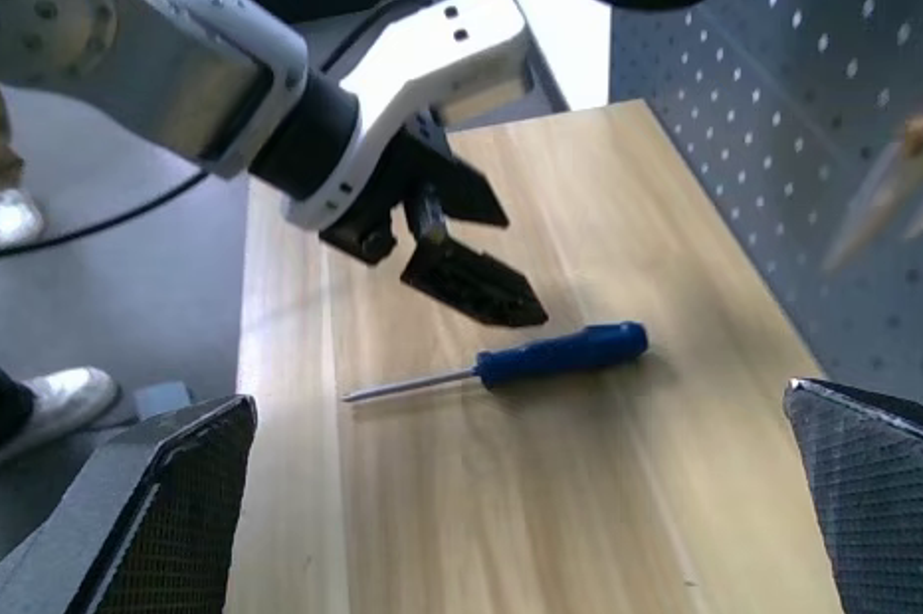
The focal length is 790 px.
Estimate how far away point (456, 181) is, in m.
0.353
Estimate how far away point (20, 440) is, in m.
1.236
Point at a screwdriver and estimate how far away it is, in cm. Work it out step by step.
Location: (601, 345)
Opposite edges: (346, 394), (646, 337)
Size in the image = sqrt((646 - 346)^2 + (394 - 337)^2) = 305 px
Actual size ≈ 15.5 cm
Distance = focal length * actual size / size in the image = 790 * 15.5 / 305 = 40.1 cm
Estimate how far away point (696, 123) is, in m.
0.490
